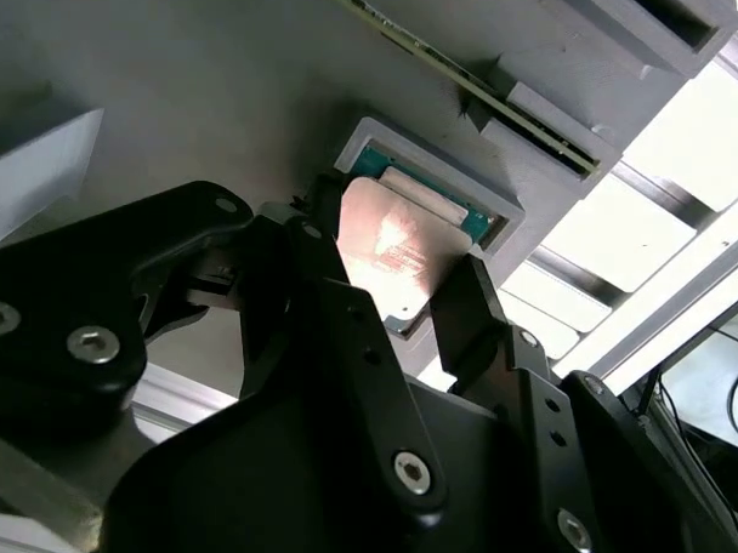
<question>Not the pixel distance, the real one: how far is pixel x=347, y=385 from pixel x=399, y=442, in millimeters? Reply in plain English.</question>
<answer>The segment joining pixel x=347, y=385 and pixel x=399, y=442 has a length of 11 mm.</answer>
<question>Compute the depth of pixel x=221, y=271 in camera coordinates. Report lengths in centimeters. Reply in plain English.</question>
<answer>The distance from the camera to pixel x=221, y=271 is 10.4 cm.</answer>
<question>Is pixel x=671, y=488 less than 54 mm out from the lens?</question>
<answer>No.</answer>
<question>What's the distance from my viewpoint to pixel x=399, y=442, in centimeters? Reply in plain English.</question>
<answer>From where the picture was taken, pixel x=399, y=442 is about 6.6 cm away.</answer>
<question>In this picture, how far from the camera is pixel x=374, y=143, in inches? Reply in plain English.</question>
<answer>The z-distance from the camera to pixel x=374, y=143 is 5.3 in.</answer>
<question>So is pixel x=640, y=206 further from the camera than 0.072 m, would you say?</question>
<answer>Yes.</answer>
